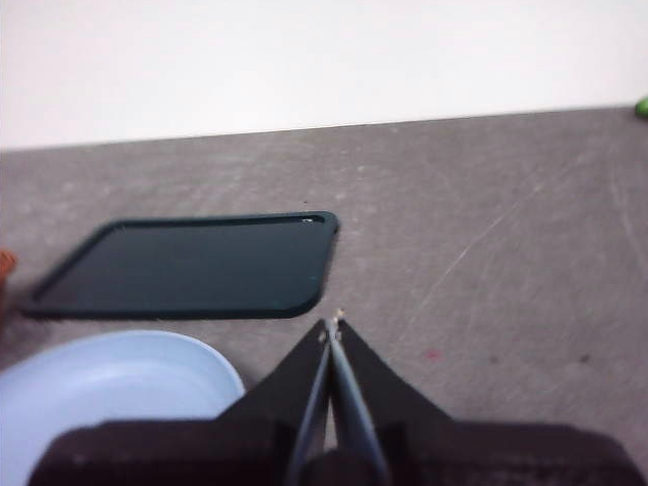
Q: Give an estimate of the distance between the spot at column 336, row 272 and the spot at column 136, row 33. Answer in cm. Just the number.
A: 60.4
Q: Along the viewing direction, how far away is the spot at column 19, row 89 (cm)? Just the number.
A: 83.8
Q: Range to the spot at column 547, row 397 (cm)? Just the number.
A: 26.3
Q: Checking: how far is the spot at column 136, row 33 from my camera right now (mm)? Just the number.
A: 761
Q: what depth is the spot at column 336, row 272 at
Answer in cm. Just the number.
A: 40.0
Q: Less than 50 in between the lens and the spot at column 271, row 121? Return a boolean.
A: true
